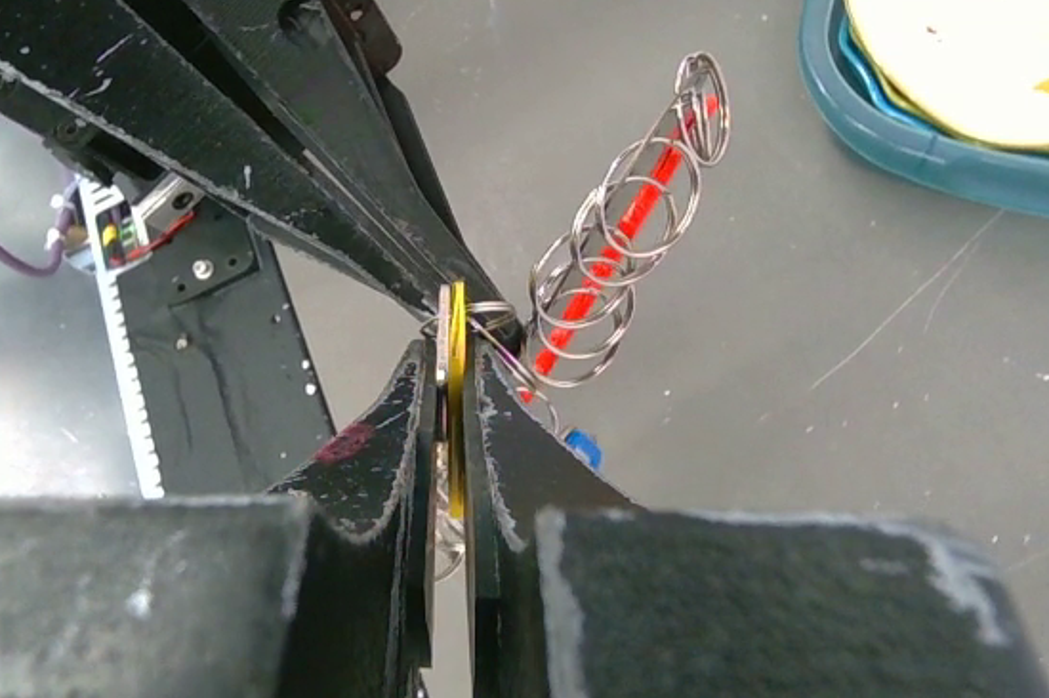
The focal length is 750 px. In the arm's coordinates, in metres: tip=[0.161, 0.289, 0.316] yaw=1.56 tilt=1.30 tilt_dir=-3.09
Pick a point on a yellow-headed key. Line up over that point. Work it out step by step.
Yellow-headed key: pixel (458, 332)
Where the gripper would land: (561, 505)
Gap right in the image ≈ 0.004 m
Gap up in the image ≈ -0.001 m
Image right, in the arm's axes = (cos(yaw), sin(yaw)) = (cos(1.56), sin(1.56)) = (0.011, 1.000)
Image up, in the arm's axes = (-sin(yaw), cos(yaw)) = (-1.000, 0.011)
Move = gap right · image right + gap up · image up = 0.004 · (0.011, 1.000) + (-0.001) · (-1.000, 0.011) = (0.001, 0.004) m
Goal = tip + move = (0.161, 0.289) + (0.001, 0.004) = (0.162, 0.293) m
Length of the move = √(0.001² + 0.004²) = 0.004 m
Lined up before the move (within 0.02 m)? 0.004 < 0.02, so yes
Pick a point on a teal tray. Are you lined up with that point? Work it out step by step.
Teal tray: pixel (830, 77)
Where the gripper would land: (561, 505)
Gap right in the image ≈ 0.158 m
Gap up in the image ≈ 0.207 m
Image right, in the arm's axes = (cos(yaw), sin(yaw)) = (cos(1.56), sin(1.56)) = (0.011, 1.000)
Image up, in the arm's axes = (-sin(yaw), cos(yaw)) = (-1.000, 0.011)
Move = gap right · image right + gap up · image up = 0.158 · (0.011, 1.000) + 0.207 · (-1.000, 0.011) = (-0.205, 0.160) m
Goal = tip + move = (0.161, 0.289) + (-0.205, 0.160) = (-0.044, 0.449) m
Length of the move = √((-0.205)² + 0.160²) = 0.260 m
Lined up (within 0.02 m)? 0.260 ≥ 0.02, so no
